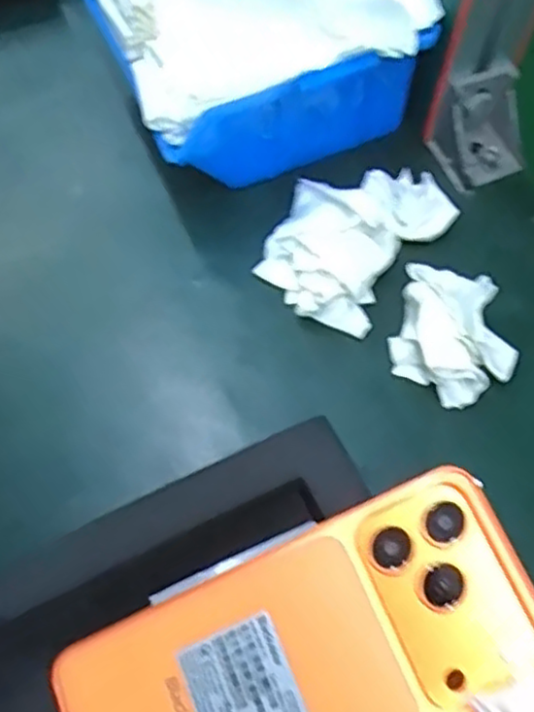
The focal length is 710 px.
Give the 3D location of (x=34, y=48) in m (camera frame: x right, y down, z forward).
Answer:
(-0.127, -0.169, 0.404)

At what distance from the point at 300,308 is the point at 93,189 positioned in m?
0.126

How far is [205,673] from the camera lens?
0.801ft

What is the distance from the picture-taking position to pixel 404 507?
24.7 cm

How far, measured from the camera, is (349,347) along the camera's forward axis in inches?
12.89

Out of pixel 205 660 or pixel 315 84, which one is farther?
pixel 315 84

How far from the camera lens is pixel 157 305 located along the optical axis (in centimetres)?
34.1

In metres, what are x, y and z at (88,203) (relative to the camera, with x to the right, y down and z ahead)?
(-0.088, -0.076, 0.364)

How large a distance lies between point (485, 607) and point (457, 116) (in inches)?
9.20

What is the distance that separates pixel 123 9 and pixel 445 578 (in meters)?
0.276

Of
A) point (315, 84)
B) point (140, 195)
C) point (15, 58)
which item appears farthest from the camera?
point (15, 58)

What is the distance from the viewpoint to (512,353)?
12.41 inches

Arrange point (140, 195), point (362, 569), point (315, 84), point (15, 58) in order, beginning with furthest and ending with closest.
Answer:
point (15, 58), point (140, 195), point (315, 84), point (362, 569)

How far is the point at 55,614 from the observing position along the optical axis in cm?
25.3

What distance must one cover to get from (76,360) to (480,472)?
7.38 inches

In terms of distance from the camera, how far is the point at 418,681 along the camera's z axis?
229 millimetres

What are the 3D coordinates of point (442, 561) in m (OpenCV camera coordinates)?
(0.060, 0.070, 0.238)

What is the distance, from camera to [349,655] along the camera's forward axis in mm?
237

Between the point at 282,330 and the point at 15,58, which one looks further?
the point at 15,58

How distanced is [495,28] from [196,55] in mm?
136

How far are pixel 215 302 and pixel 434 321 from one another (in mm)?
102

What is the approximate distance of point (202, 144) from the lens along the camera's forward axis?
31.7 cm

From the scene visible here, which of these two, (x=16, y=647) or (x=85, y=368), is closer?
(x=16, y=647)
